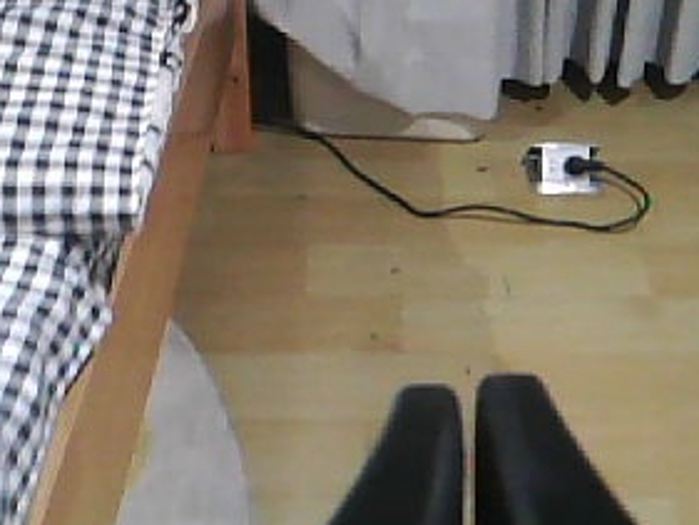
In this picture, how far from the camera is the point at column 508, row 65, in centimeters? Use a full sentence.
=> From where the picture was taken, the point at column 508, row 65 is about 213.4 centimeters away.
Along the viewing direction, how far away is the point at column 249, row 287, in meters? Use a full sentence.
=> From where the picture was taken, the point at column 249, row 287 is about 1.719 meters away.
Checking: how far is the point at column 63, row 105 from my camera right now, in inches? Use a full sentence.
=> Relative to the camera, the point at column 63, row 105 sits at a depth of 38.6 inches.
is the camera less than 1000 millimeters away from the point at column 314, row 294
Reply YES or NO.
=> NO
